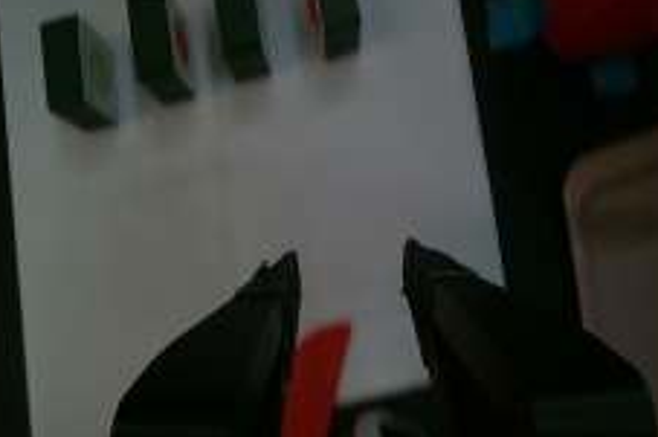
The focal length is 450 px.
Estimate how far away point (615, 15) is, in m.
0.20
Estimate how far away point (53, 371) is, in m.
0.25
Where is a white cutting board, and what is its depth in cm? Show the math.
Pixel: (128, 235)
Opposite edges: (12, 159), (478, 122)
Size in pixels = sqrt((478 - 12)^2 + (159 - 122)^2) = 467 px
Real size ≈ 26.7 cm
Depth = focal length * real size / size in pixels = 450 * 26.7 / 467 = 25.7 cm
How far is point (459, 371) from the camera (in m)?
0.11
